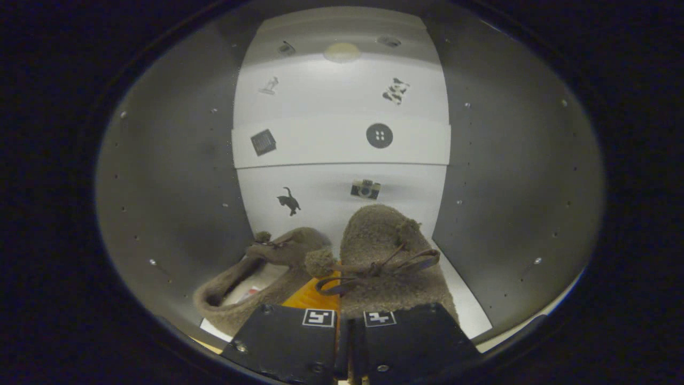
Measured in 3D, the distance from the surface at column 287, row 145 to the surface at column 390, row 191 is 0.193 metres.
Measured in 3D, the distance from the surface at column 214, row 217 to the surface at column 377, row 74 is 0.368 metres.
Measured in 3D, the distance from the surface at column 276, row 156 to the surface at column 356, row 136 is 0.135 metres.
